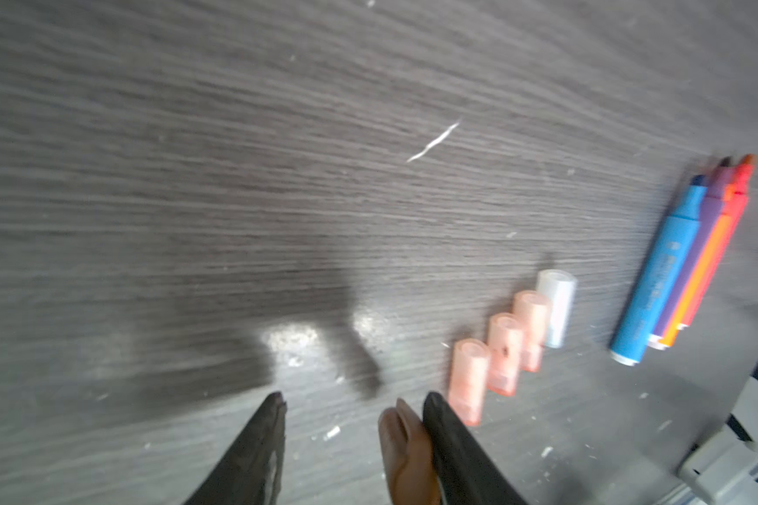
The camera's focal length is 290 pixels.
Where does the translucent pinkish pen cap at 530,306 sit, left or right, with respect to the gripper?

right

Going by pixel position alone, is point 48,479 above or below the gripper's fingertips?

below

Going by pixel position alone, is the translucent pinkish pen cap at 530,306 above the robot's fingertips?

yes

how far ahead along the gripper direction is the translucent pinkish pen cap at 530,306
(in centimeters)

about 5.0cm

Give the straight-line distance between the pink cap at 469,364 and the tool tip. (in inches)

about 2.6in

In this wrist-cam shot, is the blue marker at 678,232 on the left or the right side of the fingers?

right

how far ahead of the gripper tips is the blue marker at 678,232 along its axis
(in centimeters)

about 10.3cm

